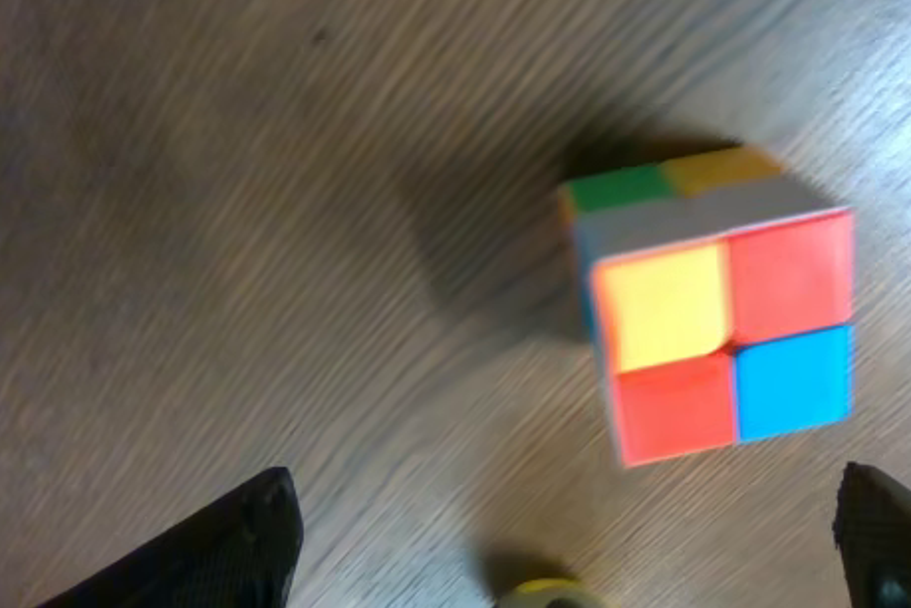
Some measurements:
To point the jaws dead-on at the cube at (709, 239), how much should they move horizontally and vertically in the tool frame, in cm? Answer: 2.9 right, 2.6 up
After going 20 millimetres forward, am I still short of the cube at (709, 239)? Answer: Yes.
